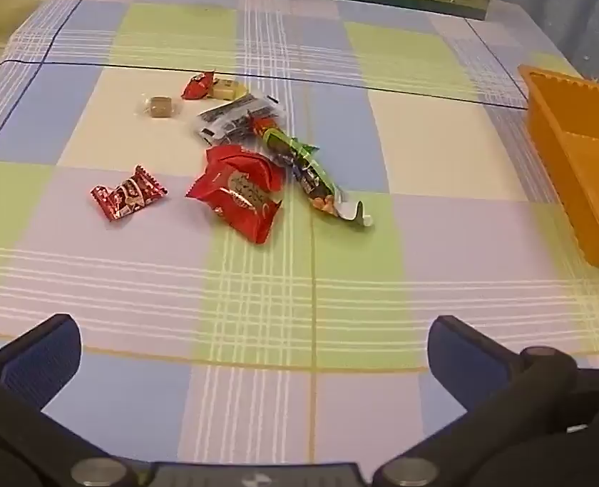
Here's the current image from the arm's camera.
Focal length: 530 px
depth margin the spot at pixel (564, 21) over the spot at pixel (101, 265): 0.56 m
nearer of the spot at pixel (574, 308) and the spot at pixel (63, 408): the spot at pixel (63, 408)
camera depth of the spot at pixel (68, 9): 0.62 m
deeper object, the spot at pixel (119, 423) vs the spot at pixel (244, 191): the spot at pixel (244, 191)
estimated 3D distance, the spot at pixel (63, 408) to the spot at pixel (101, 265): 0.11 m
